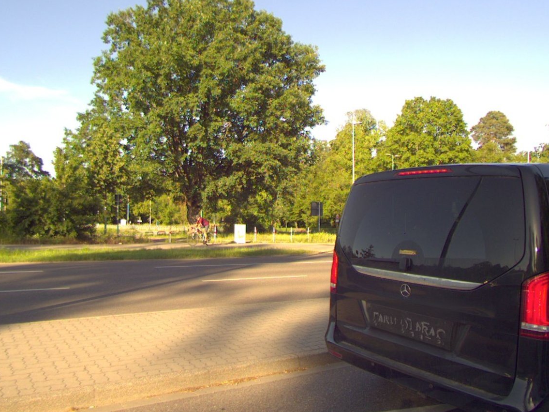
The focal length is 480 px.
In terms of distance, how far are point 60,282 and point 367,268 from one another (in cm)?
750

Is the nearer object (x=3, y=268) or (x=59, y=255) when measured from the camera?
(x=3, y=268)

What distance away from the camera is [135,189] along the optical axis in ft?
132

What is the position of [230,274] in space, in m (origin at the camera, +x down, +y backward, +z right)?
(1.59, -11.41, -1.07)

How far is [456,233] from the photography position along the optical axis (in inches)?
124

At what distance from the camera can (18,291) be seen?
809 cm

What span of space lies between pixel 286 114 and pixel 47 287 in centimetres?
3017

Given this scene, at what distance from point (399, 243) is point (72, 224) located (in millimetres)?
22928

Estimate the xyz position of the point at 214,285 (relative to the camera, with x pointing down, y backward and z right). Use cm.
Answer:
(153, -945, -122)

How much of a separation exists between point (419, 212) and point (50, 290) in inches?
287

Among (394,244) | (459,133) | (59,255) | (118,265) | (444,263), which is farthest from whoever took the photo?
(459,133)

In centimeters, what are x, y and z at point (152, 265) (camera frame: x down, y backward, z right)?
(158, -1304, -342)

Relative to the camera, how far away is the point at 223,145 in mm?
40151

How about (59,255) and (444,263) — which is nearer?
(444,263)

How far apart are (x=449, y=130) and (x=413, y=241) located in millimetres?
75984

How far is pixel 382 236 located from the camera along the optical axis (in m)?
3.47

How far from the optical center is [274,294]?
8.63m

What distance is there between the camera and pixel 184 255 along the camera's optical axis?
58.3 ft

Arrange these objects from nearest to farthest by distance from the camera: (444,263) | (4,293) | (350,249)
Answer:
(444,263) → (350,249) → (4,293)

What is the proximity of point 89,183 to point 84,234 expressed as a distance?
3283mm

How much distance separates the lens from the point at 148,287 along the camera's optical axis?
9.07 meters

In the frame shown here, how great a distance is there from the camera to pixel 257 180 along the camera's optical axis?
47.4 m

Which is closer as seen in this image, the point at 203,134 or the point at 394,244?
the point at 394,244
